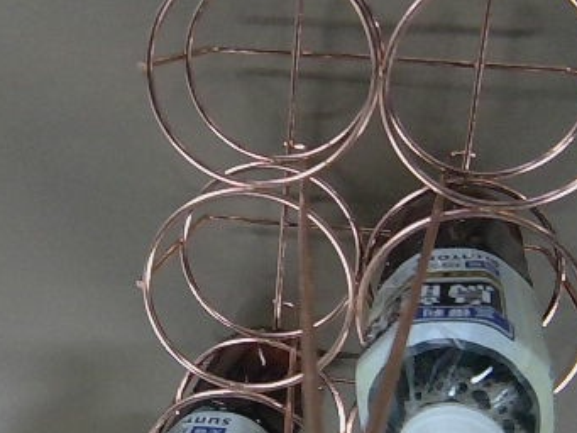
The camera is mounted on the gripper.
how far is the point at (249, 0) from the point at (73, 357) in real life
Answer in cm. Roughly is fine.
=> 23 cm
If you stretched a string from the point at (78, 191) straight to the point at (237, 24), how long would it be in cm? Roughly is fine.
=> 13 cm
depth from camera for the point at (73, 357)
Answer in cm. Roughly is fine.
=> 47 cm
